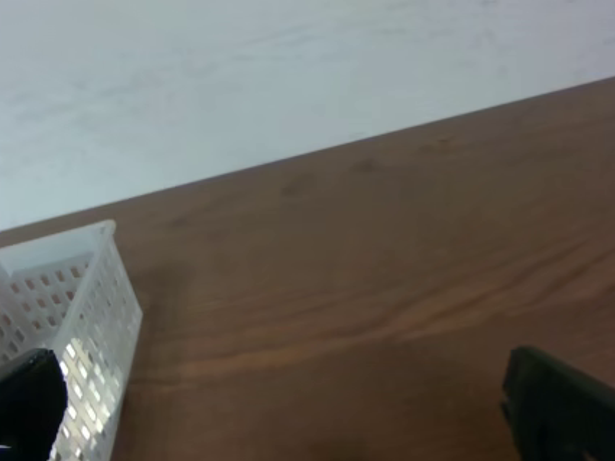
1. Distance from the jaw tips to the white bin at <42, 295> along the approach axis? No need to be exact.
26 cm in the pointing direction.
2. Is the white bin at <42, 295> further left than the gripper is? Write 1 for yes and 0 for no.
1
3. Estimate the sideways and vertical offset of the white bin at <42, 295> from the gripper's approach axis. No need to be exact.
Move 20 cm to the left and 15 cm down.
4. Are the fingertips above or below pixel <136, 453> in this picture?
The fingertips appear above pixel <136, 453> in the picture.
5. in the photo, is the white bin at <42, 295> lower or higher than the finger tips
In the photo, the white bin at <42, 295> appears higher than the finger tips.
